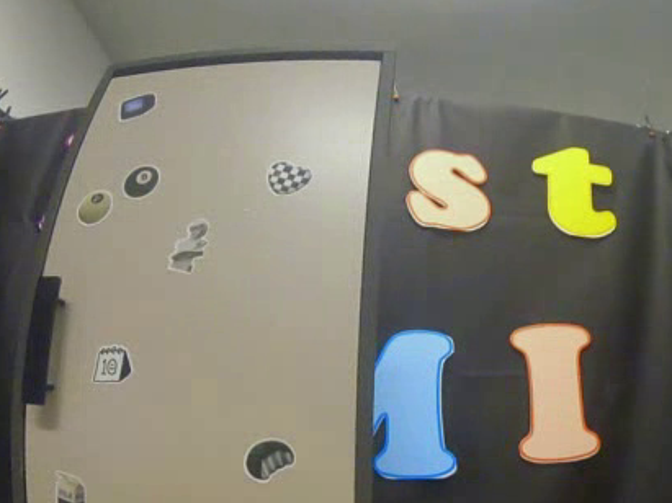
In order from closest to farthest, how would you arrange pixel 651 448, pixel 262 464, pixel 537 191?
pixel 262 464 → pixel 651 448 → pixel 537 191

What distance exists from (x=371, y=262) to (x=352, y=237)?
35 mm

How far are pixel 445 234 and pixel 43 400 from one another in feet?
2.82

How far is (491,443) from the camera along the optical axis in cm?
90.2

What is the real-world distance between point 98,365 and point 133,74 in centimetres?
44.5

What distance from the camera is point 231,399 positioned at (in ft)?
1.48

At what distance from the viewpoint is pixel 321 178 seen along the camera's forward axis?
536 millimetres

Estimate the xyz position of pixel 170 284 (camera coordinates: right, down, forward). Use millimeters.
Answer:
(-166, 31, 508)

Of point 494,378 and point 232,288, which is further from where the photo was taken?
point 494,378

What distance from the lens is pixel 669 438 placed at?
71.1cm

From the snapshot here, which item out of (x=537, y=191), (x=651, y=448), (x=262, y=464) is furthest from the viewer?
(x=537, y=191)

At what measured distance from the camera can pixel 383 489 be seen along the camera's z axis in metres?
0.92

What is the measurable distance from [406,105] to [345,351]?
0.97m

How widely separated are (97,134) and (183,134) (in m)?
0.13

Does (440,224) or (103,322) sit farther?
(440,224)

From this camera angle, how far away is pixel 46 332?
1.540 ft

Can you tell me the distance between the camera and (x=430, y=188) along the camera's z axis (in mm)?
1139

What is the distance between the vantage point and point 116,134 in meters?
0.61

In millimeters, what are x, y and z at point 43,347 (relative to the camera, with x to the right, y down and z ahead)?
(-300, 87, 463)

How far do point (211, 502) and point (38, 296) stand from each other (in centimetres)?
29.6

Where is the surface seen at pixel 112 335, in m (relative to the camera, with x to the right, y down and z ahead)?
(-0.230, 0.083, 0.493)

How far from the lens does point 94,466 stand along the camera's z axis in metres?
0.44
